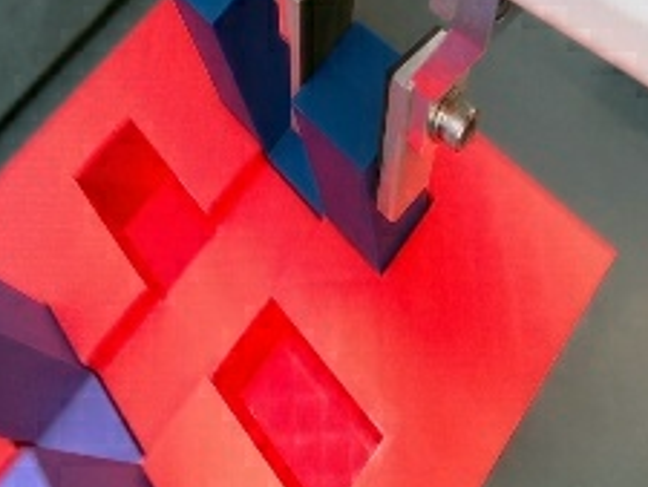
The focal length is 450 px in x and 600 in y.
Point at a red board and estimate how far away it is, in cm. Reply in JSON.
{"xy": [254, 324], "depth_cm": 19.3}
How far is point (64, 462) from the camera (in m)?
0.129
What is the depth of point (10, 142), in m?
0.298
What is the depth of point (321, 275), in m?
0.184
